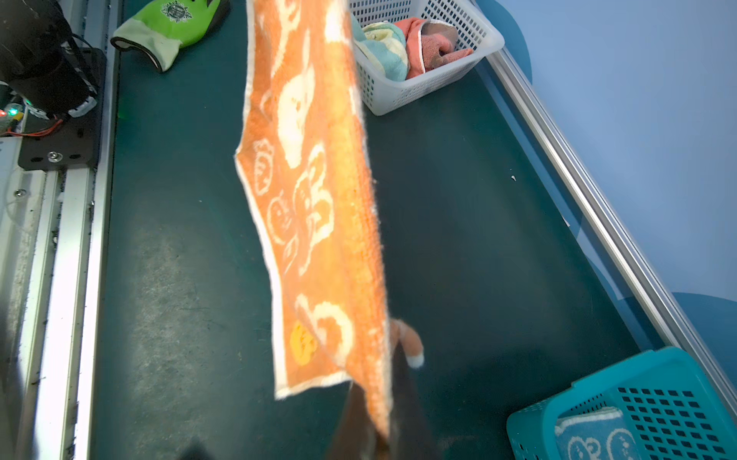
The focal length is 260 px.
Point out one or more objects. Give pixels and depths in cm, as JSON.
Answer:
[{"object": "salmon towel", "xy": [435, 43], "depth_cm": 49.4}, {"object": "lime-green glove", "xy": [171, 24], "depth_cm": 44.3}]

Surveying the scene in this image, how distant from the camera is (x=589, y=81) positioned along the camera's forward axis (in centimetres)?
45.3

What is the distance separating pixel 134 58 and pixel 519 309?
2.388 feet

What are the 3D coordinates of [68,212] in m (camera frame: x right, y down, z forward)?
(-0.361, -0.003, 0.309)

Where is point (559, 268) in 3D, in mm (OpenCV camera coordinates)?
(338, 88, 460)

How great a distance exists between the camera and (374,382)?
68mm

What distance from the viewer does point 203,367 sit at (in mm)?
283

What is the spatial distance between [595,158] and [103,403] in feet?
2.46

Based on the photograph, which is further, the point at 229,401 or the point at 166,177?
the point at 166,177

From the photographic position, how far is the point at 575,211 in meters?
0.49

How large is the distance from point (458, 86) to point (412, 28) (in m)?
0.17

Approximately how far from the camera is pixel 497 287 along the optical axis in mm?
414

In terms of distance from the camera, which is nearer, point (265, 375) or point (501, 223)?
point (265, 375)

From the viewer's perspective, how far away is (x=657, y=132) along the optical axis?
0.39m

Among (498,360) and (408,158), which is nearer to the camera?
(498,360)

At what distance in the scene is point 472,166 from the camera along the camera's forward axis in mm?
511

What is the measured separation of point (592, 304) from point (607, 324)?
36mm

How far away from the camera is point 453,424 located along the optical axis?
1.050 feet
